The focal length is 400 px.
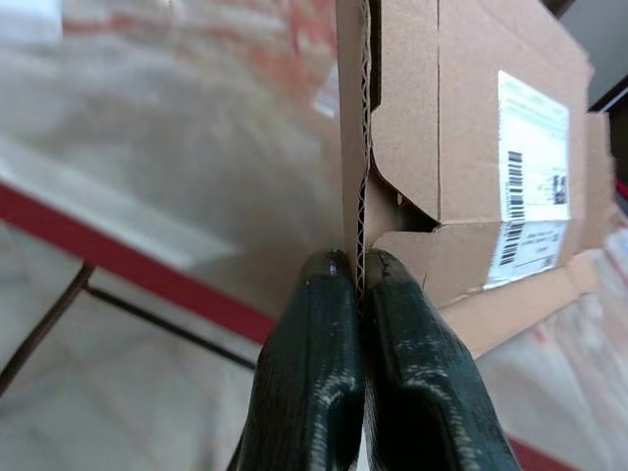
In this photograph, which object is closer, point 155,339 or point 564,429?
point 564,429

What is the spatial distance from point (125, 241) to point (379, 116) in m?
0.085

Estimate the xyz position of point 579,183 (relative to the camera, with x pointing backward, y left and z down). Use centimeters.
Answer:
(-21.5, -14.3, -2.6)

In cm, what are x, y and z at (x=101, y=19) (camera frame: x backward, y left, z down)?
(-18.4, 10.1, -9.9)

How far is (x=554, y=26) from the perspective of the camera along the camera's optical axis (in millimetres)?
195

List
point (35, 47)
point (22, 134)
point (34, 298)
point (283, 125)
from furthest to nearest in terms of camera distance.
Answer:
point (34, 298), point (283, 125), point (35, 47), point (22, 134)

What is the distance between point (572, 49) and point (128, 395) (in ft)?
2.951

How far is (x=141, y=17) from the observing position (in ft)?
0.666

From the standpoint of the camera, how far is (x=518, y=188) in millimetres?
159

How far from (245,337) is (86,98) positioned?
109 millimetres

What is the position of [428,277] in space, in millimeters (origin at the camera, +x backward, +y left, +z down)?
(-128, -36, 15)

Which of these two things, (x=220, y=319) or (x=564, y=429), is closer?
(x=220, y=319)

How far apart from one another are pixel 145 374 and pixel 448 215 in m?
0.859

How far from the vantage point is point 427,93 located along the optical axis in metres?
0.119

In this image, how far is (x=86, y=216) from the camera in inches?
4.78

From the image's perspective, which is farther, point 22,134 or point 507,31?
point 507,31

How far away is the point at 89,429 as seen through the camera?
776 mm

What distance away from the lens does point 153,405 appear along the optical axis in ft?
2.646

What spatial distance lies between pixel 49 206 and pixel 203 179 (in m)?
0.052

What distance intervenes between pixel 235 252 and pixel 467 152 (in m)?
0.086

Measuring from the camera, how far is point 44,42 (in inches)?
6.18

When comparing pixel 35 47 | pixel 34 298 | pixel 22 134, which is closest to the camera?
pixel 22 134

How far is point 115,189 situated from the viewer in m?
0.132
